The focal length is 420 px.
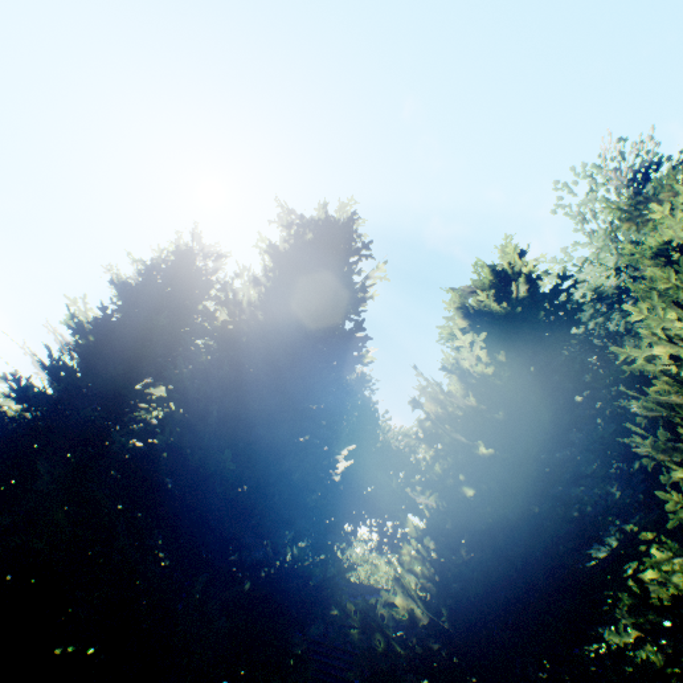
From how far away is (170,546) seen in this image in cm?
735

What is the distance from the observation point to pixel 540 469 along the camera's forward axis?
7928mm

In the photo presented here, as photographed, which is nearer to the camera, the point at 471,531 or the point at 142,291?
the point at 471,531

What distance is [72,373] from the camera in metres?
9.94

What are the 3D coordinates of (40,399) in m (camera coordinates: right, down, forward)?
(-6.65, 1.26, 9.48)

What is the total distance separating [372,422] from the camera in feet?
104

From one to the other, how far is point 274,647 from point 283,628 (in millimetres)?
636

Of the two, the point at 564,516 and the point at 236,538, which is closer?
the point at 564,516

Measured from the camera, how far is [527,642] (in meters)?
6.46

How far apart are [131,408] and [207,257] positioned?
5519 millimetres

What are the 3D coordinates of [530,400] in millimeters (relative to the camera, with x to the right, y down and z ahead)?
(3371, 1047, 7580)

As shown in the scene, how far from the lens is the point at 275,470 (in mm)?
7762

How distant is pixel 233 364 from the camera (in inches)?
348

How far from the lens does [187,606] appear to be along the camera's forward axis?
554 cm

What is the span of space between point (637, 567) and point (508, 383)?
11.3 feet

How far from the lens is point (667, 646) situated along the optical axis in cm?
676

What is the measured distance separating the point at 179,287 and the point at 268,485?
6.78 meters

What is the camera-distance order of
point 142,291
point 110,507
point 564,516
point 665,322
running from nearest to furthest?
point 564,516
point 110,507
point 665,322
point 142,291

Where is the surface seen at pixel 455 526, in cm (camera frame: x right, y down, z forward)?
(175, 281, 655)

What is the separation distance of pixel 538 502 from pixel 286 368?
16.9ft

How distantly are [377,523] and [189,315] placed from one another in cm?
2698

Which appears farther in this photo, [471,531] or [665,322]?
[665,322]

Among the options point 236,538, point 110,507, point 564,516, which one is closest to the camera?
point 564,516
